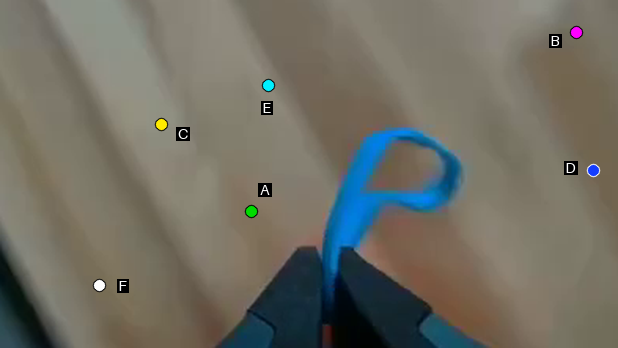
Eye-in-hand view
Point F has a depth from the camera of 274 mm.
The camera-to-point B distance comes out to 241 mm.
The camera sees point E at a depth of 259 mm.
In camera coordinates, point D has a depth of 242 mm.
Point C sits 266 mm from the camera.
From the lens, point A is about 262 mm away.
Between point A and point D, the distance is 164 mm.
